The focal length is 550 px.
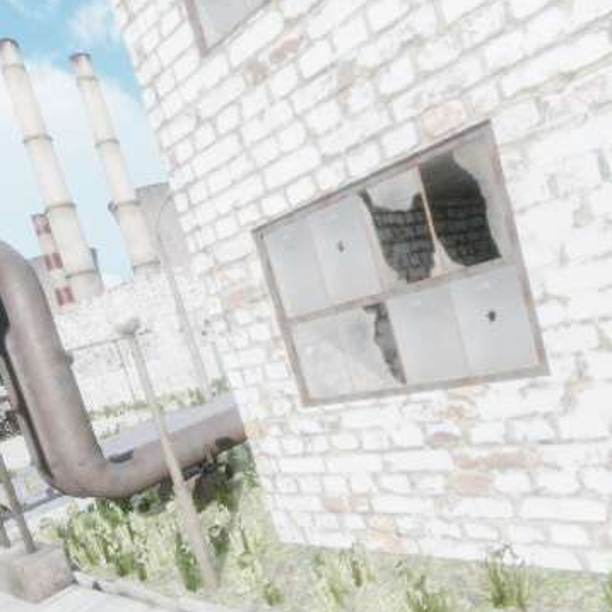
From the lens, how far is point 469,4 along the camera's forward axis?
14.7 feet

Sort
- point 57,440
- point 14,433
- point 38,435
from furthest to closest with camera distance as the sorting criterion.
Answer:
point 14,433
point 38,435
point 57,440

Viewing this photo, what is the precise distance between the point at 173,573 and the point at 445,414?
4.45m

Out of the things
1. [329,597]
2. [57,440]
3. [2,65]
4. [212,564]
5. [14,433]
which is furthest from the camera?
[2,65]

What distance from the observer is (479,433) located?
16.2ft

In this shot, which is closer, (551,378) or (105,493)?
(551,378)

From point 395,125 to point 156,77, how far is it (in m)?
3.36

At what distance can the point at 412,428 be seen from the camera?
5384 millimetres

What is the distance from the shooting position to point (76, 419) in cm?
837

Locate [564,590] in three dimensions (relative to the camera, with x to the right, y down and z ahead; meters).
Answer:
(2.20, 2.41, 4.28)

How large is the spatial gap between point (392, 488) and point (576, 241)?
3078 millimetres

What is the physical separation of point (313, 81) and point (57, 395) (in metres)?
5.88

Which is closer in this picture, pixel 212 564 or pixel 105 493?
pixel 212 564

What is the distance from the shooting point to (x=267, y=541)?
720 centimetres

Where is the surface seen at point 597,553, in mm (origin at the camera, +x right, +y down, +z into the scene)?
(2509, 2129, 4376)

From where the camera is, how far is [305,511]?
6.61 m

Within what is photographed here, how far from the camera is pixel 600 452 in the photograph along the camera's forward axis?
426 centimetres

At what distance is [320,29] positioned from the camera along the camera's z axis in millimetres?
5362

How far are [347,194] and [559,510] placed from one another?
3.51 meters

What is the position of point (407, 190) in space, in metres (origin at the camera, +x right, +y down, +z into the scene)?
(1.78, -1.93, 9.77)

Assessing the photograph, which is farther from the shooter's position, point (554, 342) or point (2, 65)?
point (2, 65)

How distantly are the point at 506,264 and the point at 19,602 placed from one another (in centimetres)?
799

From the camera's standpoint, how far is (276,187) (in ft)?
19.7
